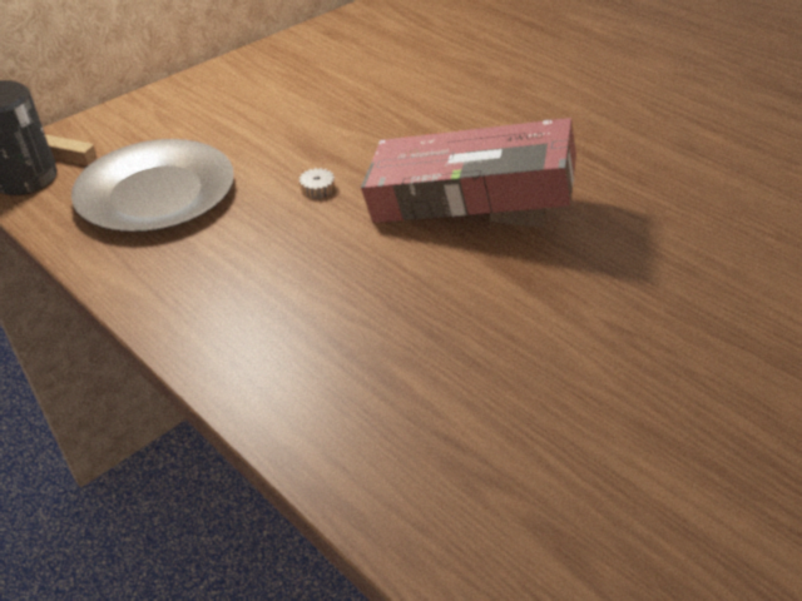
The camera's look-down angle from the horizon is 43 deg.
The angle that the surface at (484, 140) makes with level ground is 14 deg.
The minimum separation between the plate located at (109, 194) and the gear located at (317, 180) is 7 centimeters.
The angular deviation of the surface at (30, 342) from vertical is 0 deg.
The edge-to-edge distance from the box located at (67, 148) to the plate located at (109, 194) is 2 centimeters.
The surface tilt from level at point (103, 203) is 22 deg.
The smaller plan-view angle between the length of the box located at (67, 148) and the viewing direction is 69 deg.
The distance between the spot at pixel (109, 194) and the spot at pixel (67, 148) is 10 centimeters.
